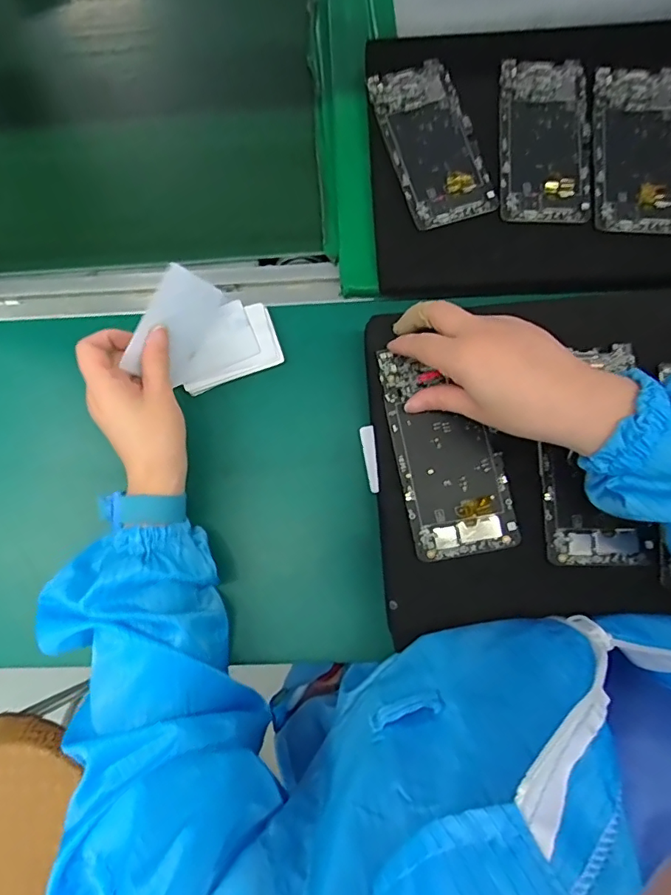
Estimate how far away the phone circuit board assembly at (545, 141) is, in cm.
45.3
